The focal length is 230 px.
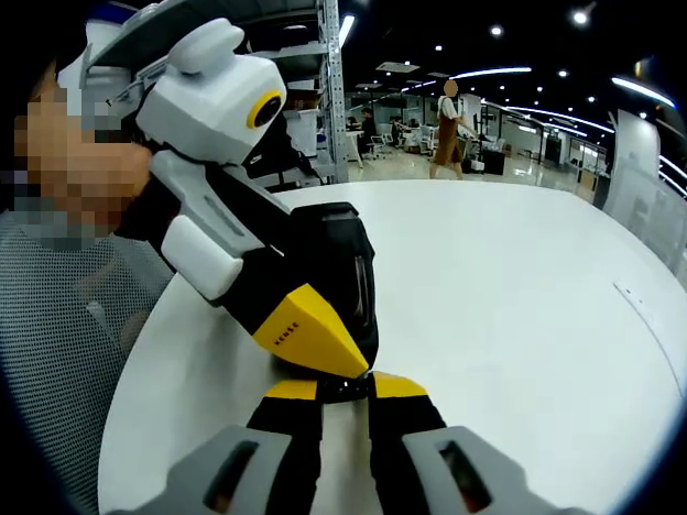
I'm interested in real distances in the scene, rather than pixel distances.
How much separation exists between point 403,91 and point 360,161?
2.997 m

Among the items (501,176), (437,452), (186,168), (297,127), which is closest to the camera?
(437,452)

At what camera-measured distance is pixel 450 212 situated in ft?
1.096

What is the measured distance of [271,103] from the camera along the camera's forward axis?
109 millimetres

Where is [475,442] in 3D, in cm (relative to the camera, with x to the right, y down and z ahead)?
(3.9, 5.5, 4.4)

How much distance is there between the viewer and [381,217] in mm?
324

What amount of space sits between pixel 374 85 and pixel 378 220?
6509mm

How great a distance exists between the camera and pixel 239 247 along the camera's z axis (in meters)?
0.077

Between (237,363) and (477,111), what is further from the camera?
(477,111)

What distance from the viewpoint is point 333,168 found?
3.192 feet

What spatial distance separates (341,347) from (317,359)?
0.035 feet

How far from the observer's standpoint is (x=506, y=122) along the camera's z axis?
12.959ft

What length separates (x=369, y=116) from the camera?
489.1cm

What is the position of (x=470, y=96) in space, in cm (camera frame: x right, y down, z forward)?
(311.1, -404.9, 409.9)

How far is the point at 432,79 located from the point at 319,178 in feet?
19.758

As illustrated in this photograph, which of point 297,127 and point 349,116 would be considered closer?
point 297,127

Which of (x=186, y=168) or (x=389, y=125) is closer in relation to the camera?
(x=186, y=168)

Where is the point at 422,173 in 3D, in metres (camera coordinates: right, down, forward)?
(1.310, -1.421, 3.569)

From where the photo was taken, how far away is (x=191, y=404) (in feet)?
0.346

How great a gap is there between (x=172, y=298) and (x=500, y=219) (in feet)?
1.521

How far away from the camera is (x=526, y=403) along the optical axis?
89mm

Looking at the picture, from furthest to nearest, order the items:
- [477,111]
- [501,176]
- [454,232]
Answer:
[477,111], [501,176], [454,232]

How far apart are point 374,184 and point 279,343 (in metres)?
0.449
